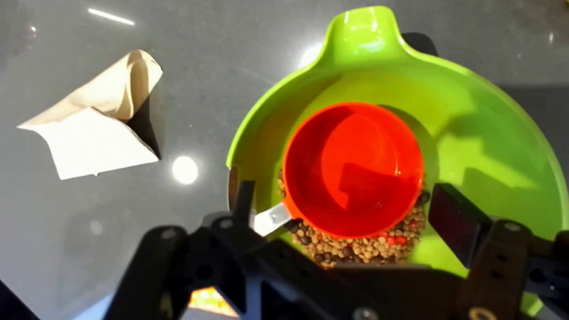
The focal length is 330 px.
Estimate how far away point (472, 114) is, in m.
0.20
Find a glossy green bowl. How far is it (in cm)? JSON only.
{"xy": [471, 102], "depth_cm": 19.2}
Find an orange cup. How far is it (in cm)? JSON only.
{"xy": [359, 160], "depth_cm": 25.8}
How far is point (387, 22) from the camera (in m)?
0.17
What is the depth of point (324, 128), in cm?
24.9
